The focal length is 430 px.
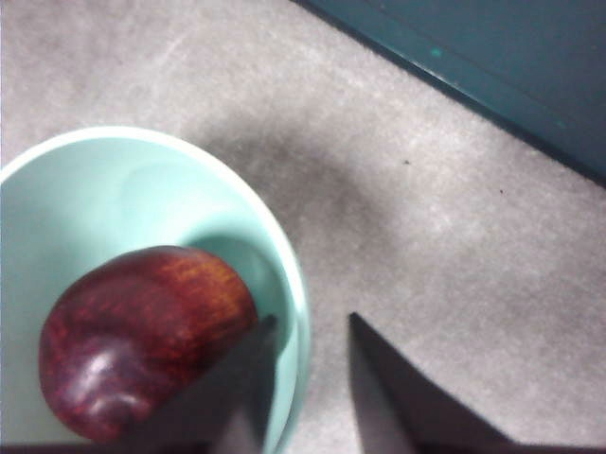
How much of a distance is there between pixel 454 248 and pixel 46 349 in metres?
0.13

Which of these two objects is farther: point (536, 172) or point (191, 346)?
point (536, 172)

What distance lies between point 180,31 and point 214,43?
17 mm

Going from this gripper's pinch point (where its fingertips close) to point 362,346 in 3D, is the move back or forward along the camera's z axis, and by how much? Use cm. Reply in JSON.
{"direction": "back", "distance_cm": 2.3}

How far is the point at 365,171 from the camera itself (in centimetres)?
16.2

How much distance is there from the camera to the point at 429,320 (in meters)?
0.15

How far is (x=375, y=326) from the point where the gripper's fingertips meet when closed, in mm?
43

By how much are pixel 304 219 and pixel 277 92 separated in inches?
2.08

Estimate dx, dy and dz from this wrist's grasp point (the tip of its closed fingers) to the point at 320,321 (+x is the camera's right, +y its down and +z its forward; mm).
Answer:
(3, 7, 40)

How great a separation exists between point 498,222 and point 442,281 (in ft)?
0.09

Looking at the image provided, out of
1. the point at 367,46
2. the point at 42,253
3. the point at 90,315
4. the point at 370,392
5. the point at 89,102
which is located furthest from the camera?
the point at 89,102

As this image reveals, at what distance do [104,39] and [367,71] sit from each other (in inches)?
4.67

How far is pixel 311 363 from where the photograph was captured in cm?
16.3

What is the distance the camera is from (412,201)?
15.8 cm

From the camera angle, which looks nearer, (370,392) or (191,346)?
(370,392)

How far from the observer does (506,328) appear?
149 mm

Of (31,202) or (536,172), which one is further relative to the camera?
(536,172)

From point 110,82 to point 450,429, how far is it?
0.19 m

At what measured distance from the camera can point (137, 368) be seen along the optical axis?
0.11 m

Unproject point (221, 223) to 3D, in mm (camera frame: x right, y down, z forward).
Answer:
(-33, -1, 160)

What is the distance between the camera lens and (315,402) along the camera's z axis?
0.531 ft

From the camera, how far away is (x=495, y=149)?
0.15m

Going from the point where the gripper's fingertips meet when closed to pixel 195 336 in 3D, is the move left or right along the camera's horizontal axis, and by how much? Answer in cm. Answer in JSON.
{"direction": "left", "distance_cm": 3.3}

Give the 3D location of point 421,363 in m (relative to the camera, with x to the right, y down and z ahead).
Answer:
(0.040, 0.050, 0.154)

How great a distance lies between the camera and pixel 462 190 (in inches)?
6.08

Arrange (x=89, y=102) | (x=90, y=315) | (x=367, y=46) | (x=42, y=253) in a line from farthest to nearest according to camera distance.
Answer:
1. (x=89, y=102)
2. (x=367, y=46)
3. (x=42, y=253)
4. (x=90, y=315)

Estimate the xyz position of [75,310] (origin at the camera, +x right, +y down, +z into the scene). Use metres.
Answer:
(-0.065, 0.024, 0.119)
